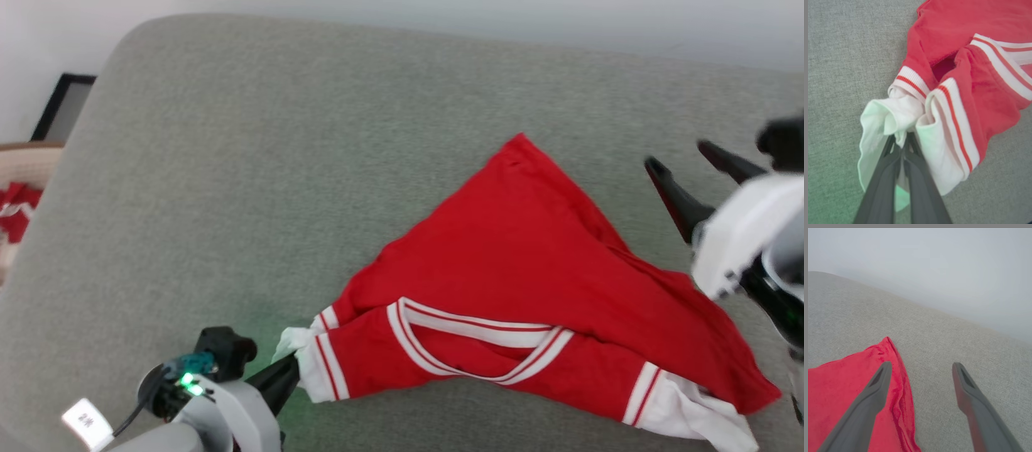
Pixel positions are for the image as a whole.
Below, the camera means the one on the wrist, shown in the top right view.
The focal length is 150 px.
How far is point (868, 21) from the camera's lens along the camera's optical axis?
5.28 inches

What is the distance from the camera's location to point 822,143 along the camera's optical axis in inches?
3.98

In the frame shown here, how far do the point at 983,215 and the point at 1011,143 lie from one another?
0.065m

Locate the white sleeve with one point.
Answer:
[892,115]

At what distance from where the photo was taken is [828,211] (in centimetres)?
9.4

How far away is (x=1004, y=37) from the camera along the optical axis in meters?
0.147

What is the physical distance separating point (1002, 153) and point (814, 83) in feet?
0.545

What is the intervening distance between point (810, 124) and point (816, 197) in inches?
1.94

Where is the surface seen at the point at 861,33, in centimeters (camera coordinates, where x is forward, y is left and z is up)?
(13.0, 5.2, 7.1)

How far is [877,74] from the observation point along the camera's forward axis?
0.124 m

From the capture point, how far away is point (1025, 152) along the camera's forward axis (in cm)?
14.5

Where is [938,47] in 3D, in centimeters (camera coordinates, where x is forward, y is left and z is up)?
(12.2, -1.5, 5.2)

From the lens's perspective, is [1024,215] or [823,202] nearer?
[823,202]

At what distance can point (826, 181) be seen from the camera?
3.81 inches

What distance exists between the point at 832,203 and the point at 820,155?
33 millimetres

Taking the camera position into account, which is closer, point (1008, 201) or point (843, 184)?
point (843, 184)

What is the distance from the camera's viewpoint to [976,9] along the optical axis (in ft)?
0.498
